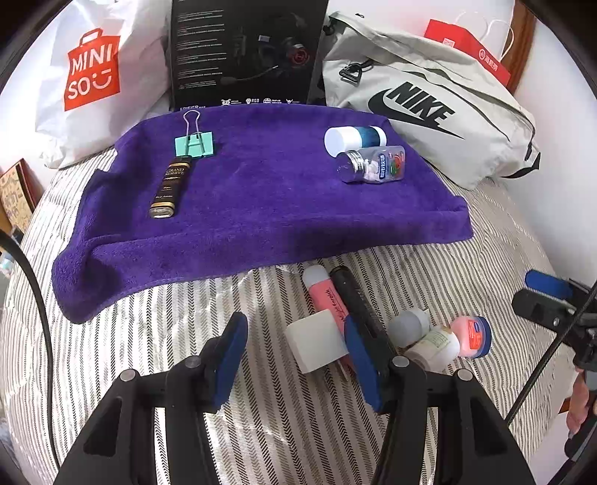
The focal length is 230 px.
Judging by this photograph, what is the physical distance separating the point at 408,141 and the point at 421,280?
232mm

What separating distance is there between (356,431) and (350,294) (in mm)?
90

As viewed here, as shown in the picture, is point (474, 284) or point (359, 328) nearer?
point (359, 328)

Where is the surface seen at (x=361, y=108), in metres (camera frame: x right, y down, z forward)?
(0.101, -0.226, 0.280)

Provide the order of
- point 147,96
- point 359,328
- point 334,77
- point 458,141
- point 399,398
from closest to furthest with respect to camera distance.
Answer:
point 399,398 < point 359,328 < point 147,96 < point 458,141 < point 334,77

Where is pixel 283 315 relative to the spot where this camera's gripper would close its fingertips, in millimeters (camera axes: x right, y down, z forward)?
(-7, 2, 14)

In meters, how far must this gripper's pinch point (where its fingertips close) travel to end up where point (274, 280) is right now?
0.035

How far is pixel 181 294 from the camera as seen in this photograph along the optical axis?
14.1 centimetres

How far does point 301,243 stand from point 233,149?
154 mm

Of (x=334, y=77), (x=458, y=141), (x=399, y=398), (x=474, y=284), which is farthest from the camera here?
(x=334, y=77)

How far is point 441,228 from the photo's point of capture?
0.177 metres

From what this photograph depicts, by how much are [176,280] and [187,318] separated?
0.028 metres

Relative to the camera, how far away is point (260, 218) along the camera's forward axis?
0.178 meters

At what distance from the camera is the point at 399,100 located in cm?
24.0

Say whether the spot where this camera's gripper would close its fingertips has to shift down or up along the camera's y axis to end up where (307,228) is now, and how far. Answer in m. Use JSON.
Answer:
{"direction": "up", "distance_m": 0.054}

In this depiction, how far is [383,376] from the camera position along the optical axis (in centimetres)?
6.9

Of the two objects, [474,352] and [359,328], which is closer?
[359,328]

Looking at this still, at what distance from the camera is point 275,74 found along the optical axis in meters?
0.254

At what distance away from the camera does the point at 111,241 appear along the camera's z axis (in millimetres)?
119

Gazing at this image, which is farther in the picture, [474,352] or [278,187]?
[278,187]

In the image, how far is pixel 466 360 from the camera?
136mm

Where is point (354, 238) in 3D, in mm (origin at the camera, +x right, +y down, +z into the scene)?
(42, -15, 159)

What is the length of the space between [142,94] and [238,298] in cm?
29.8

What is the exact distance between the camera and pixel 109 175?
138 mm

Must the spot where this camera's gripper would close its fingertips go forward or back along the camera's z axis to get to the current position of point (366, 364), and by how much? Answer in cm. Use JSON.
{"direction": "back", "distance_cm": 5.1}

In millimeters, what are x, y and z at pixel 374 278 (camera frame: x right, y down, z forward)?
(60, 15, 167)

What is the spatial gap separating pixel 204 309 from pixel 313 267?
7.8cm
